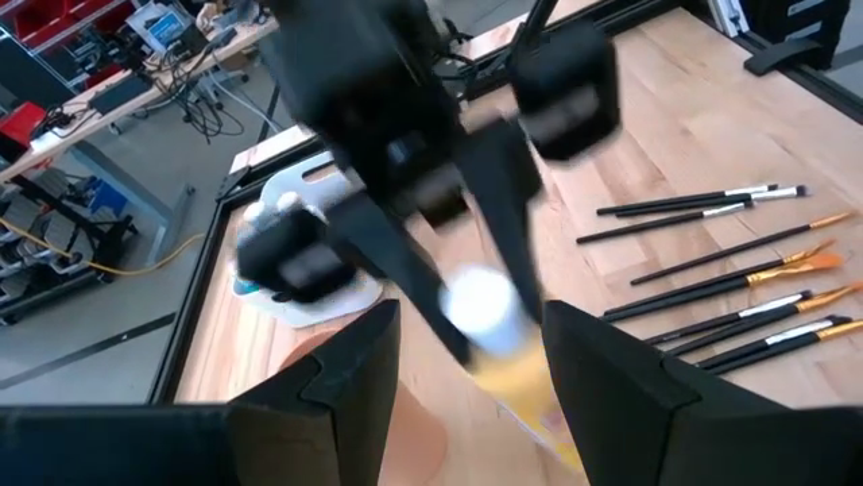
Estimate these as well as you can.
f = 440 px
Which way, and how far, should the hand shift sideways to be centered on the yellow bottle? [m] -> right by 0.006 metres
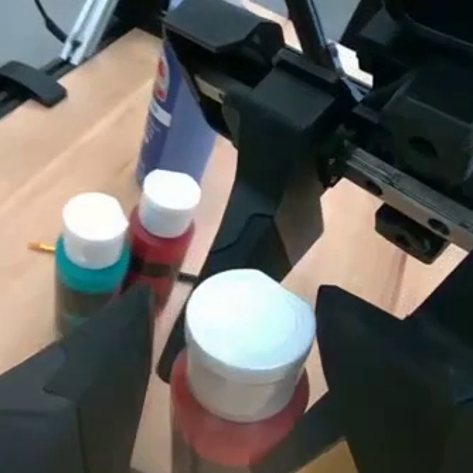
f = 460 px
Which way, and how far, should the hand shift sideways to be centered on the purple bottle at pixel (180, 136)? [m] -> left by 0.024 metres
